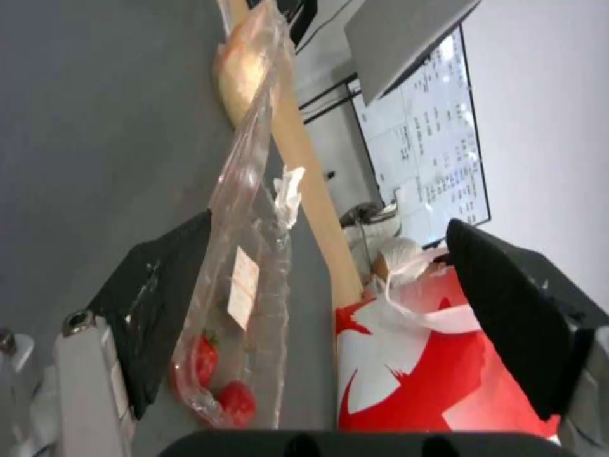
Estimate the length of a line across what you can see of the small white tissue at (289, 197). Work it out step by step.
Real span ≈ 3.4 cm
Endpoints: (276, 195), (301, 199)
Span in the image = √((301 − 276)² + (199 − 195)²) = 25 px
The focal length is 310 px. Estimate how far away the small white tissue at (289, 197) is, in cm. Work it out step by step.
Distance from the camera = focal length × real span ÷ span in the image = 310 × 3.4 ÷ 25 = 42.2 cm
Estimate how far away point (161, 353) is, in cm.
8.8
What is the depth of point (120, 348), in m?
0.071
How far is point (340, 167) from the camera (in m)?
3.566
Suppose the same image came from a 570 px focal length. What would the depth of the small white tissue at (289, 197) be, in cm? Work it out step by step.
Distance from the camera = focal length × real span ÷ span in the image = 570 × 3.4 ÷ 25 = 77.5 cm
